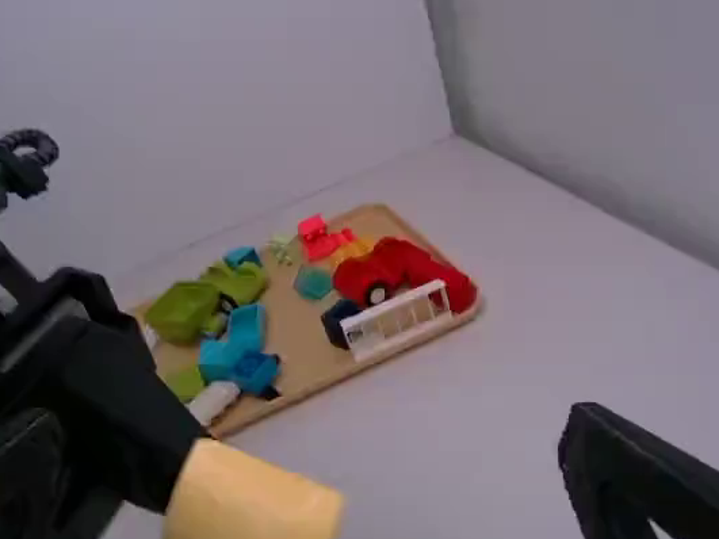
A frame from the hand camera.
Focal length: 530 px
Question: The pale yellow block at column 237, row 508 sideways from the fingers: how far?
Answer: 1.6 cm to the left.

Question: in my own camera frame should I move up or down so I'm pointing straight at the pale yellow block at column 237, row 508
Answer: Down.

